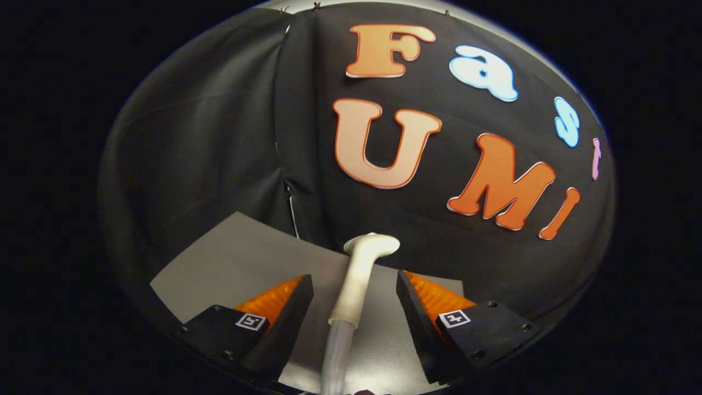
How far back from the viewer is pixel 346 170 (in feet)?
1.985

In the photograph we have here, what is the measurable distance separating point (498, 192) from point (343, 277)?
21.74 inches

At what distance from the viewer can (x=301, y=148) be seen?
62.0cm

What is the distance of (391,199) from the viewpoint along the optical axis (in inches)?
24.25

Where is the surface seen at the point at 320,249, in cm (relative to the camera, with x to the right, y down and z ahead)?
(-6.7, 9.9, 33.2)

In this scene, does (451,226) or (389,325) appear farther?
(451,226)

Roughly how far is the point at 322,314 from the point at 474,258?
0.705 m

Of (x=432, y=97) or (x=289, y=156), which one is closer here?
(x=432, y=97)

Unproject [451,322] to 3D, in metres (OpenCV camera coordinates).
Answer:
(0.047, 0.067, 0.060)

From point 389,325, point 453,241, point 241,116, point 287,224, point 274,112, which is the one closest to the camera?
point 389,325

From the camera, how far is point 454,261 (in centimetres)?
67.2

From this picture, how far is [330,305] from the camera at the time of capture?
0.731ft

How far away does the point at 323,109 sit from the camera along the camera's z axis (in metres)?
0.516

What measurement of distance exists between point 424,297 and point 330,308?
6.87 inches

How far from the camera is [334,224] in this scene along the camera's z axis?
2.665 ft

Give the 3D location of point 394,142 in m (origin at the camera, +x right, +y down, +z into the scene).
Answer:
(0.117, -0.212, 0.498)

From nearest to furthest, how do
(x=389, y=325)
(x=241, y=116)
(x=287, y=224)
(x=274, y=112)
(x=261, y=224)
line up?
(x=389, y=325), (x=261, y=224), (x=241, y=116), (x=274, y=112), (x=287, y=224)

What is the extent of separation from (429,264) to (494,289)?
48.8cm

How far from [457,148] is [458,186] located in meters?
0.139

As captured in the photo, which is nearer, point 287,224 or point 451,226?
point 451,226

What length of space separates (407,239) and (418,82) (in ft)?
2.128

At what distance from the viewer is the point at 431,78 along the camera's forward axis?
1.139ft

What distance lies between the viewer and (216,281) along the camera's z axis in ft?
0.669
